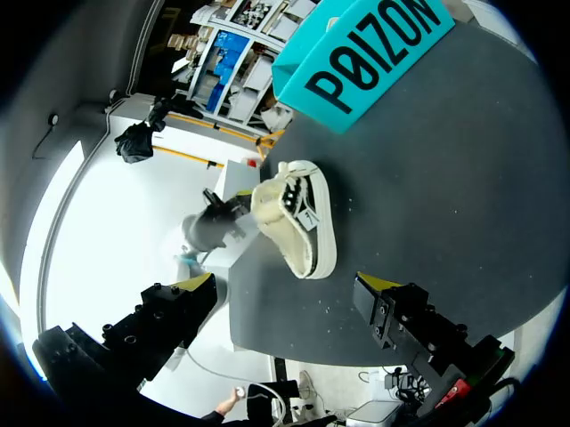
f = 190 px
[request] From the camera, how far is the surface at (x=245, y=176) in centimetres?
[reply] 69 cm
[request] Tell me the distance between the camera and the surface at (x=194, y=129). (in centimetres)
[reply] 197 cm
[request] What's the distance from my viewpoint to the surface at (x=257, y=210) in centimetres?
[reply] 32 cm
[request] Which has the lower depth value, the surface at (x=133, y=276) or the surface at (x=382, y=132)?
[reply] The surface at (x=382, y=132)
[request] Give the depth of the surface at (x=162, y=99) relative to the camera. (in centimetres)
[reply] 154 cm
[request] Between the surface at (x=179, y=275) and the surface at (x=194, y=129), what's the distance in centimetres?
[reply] 214 cm
